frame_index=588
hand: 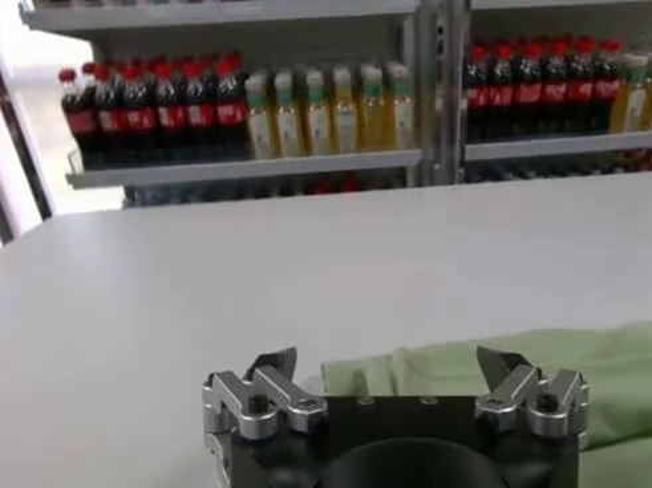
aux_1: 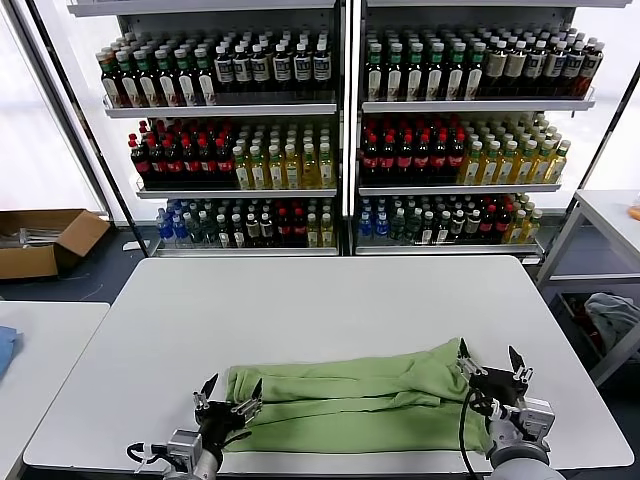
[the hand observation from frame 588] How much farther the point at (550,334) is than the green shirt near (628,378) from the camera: 1.9 inches.
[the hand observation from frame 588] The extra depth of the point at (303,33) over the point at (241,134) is 8.3 inches.
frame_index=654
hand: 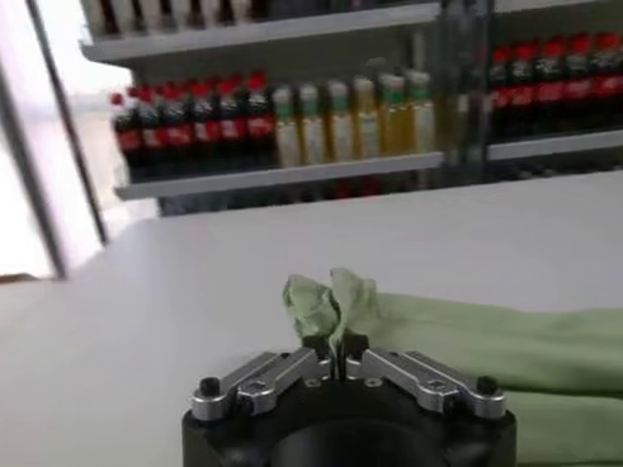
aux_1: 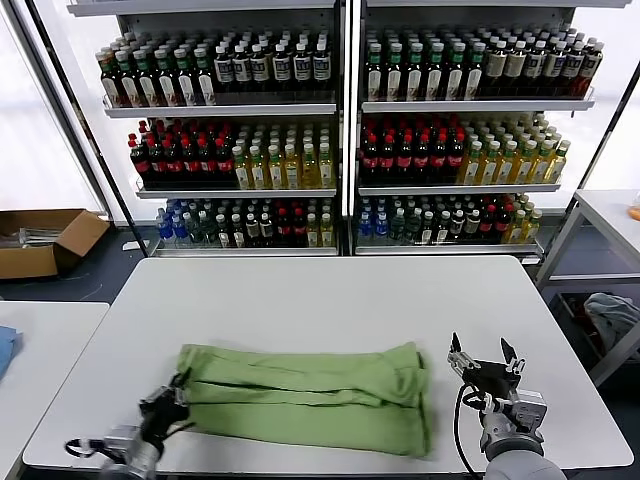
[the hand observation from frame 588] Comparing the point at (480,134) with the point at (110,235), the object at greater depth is the point at (480,134).
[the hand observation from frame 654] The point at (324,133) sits 44.3 inches from the camera.
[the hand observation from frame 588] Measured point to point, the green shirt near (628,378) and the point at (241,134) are 40.6 inches apart.
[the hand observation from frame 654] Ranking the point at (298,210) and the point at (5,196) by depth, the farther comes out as the point at (5,196).
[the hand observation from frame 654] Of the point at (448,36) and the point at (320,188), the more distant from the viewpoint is the point at (320,188).
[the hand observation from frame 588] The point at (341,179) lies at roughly 52.1 inches from the camera.
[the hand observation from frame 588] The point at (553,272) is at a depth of 15.3 inches.
